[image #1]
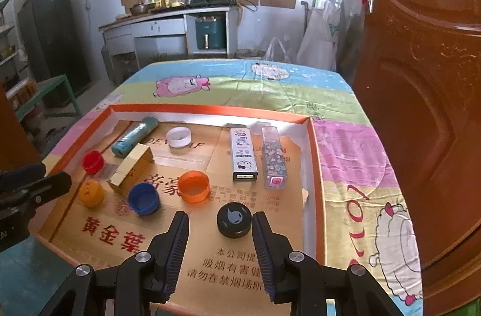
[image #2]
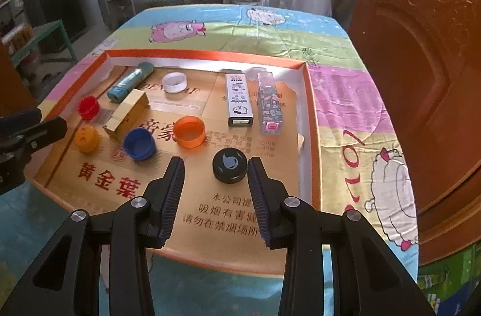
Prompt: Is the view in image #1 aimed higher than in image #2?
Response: Yes

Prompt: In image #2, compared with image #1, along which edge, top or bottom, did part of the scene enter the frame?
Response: Bottom

